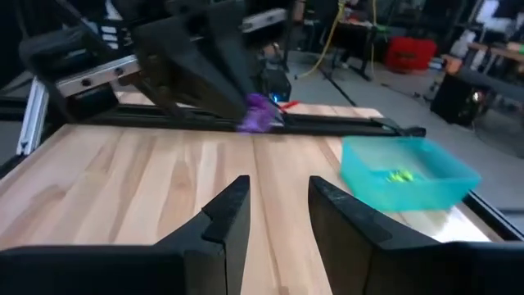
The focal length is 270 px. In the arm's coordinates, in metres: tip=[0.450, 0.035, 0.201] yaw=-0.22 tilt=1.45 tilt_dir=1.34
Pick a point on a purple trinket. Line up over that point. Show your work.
Purple trinket: at (258, 114)
Going straight down, the gripper lands: below the image
Offset right in the image: about -0.013 m
Offset up in the image: about 0.052 m
Image right, in the arm's axes = (cos(yaw), sin(yaw)) = (cos(-0.22), sin(-0.22)) = (0.976, -0.218)
Image up, in the arm's axes = (-sin(yaw), cos(yaw)) = (0.218, 0.976)
Move = offset right * image right + offset up * image up = -0.013 * (0.976, -0.218) + 0.052 * (0.218, 0.976) = (-0.001, 0.054) m
New position = tip + move = (0.450, 0.035) + (-0.001, 0.054) = (0.449, 0.089) m
Length of the move = sqrt((-0.001)^2 + 0.054^2) = 0.054 m
Lined up before moving (within 0.02 m)? 0.054 >= 0.02, so no
